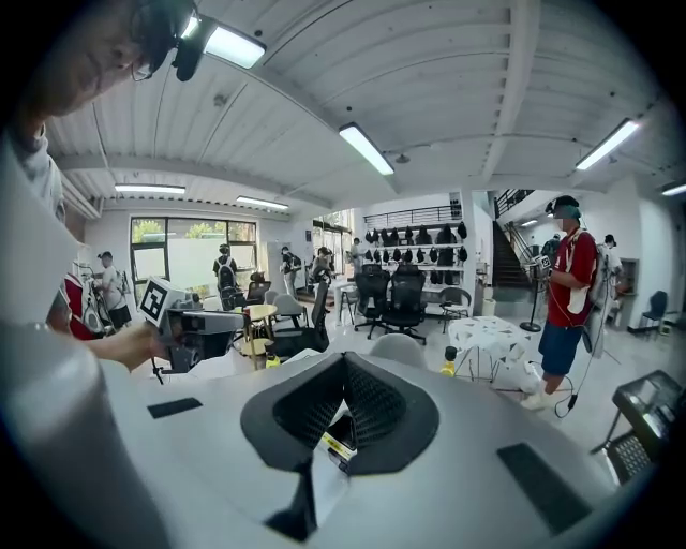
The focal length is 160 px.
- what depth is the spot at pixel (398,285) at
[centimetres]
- The depth is 242.8 cm.
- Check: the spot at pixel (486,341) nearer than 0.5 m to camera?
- no
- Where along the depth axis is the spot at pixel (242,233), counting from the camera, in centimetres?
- I'd say 437.7 cm.
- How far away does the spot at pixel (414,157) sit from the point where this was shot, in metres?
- It's roughly 2.184 m from the lens.
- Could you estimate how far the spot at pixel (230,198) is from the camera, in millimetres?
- It's roughly 3307 mm from the lens.
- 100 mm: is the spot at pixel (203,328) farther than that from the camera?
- yes
